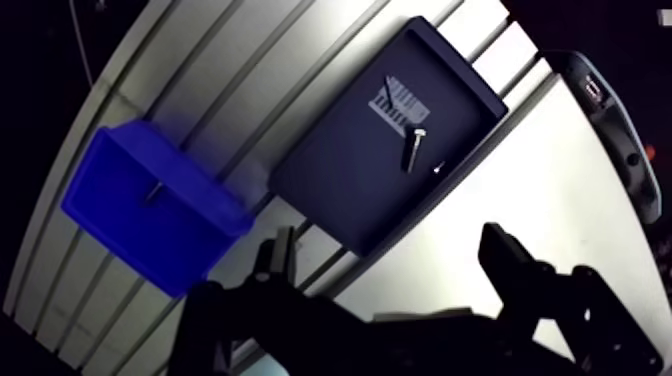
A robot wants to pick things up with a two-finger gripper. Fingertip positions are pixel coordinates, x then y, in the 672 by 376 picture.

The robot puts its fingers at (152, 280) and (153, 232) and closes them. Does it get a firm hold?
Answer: Yes

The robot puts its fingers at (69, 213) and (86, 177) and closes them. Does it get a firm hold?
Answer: No

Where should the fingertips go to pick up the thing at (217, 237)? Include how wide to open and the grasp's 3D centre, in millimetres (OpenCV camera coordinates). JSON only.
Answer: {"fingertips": [[79, 147], [116, 171]], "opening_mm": 49, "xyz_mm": [-218, -31, 328]}

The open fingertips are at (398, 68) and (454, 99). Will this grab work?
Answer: No

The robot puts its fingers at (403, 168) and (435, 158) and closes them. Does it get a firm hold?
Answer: No

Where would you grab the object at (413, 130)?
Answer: [[389, 135], [440, 138]]

